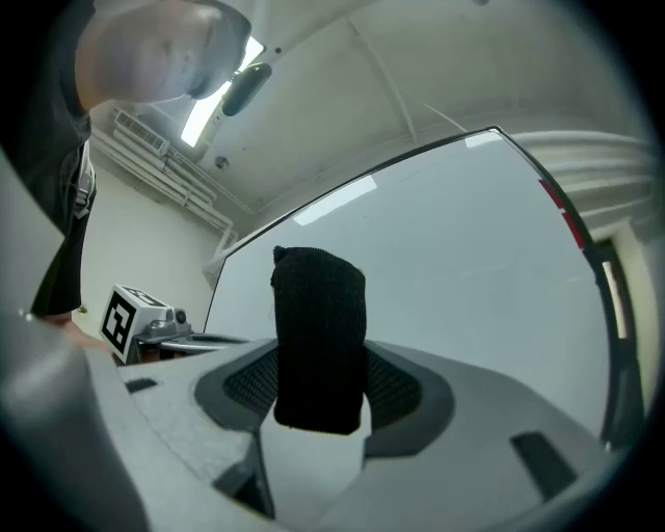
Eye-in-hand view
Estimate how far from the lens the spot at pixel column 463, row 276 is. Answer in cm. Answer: Approx. 16.3 cm
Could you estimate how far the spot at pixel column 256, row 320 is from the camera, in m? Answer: Approx. 0.410 m
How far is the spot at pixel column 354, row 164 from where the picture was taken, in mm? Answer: Approx. 1741 mm
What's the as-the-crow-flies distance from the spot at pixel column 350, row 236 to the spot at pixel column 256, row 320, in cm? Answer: Approx. 34.6 cm
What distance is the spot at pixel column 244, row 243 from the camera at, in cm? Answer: Approx. 75.7 cm
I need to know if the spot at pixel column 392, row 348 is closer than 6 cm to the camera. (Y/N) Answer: N
